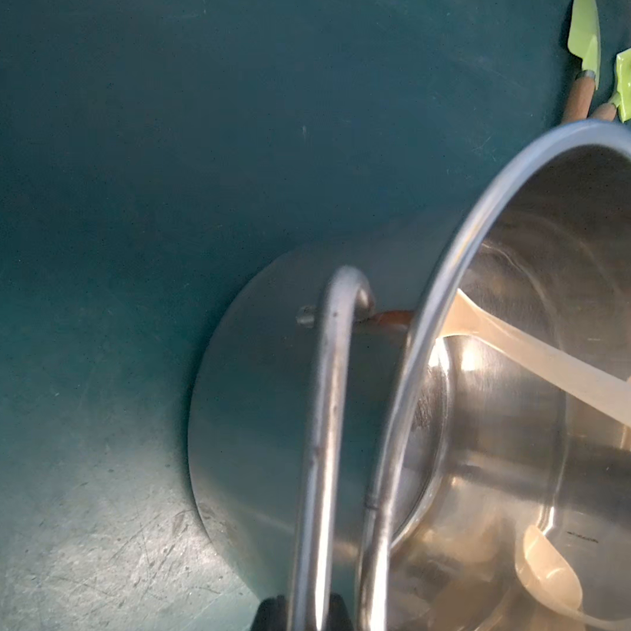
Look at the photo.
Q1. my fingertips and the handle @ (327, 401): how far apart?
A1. Estimated at 4.4 centimeters.

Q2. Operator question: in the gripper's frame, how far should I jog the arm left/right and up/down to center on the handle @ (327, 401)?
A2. Shift 0.4 centimeters to the right and 4.4 centimeters up.

